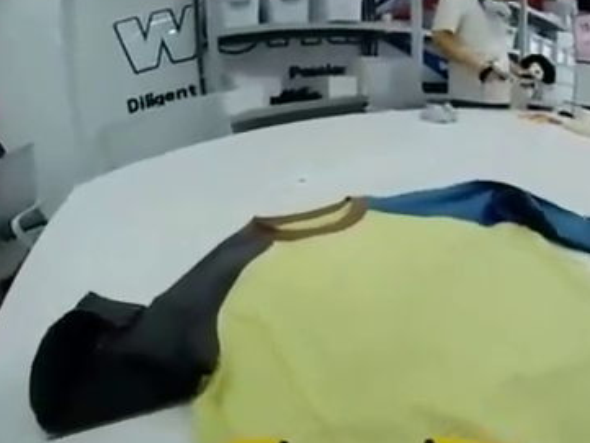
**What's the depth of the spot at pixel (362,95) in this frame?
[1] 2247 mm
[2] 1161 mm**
[1] 2247 mm

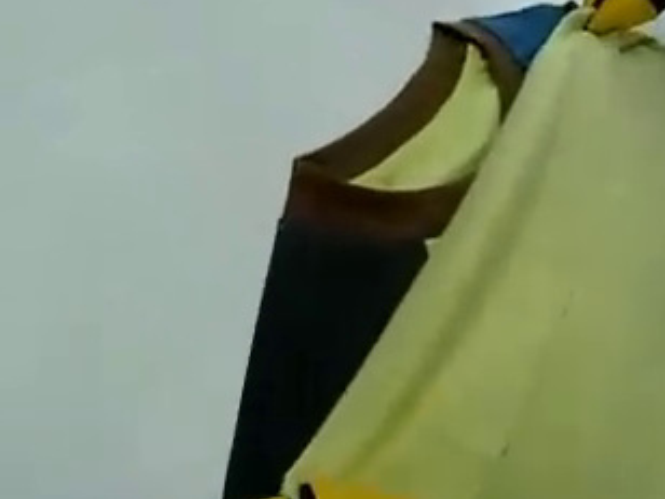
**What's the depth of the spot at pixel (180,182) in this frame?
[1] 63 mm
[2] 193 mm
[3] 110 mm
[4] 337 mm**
[2] 193 mm

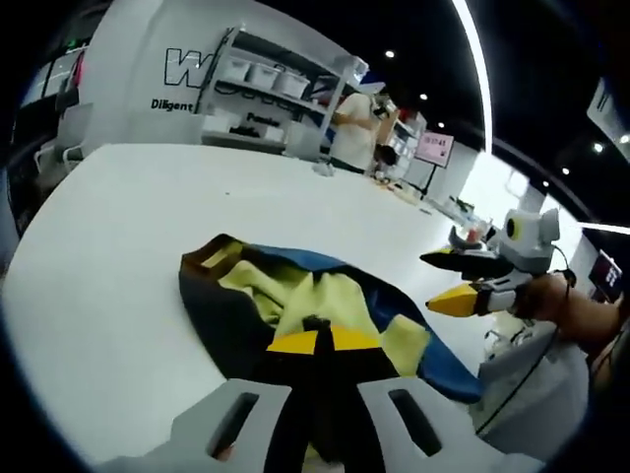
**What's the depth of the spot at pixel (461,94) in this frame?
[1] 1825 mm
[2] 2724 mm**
[2] 2724 mm

